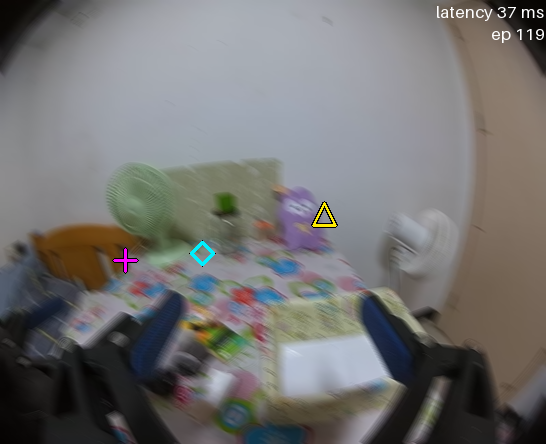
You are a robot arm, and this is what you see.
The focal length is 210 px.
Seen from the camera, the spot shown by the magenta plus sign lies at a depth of 30.4 in.
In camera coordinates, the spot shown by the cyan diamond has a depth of 26.6 in.
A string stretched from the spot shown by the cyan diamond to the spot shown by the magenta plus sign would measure 17.1 in.
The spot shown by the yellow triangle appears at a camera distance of 30.6 in.
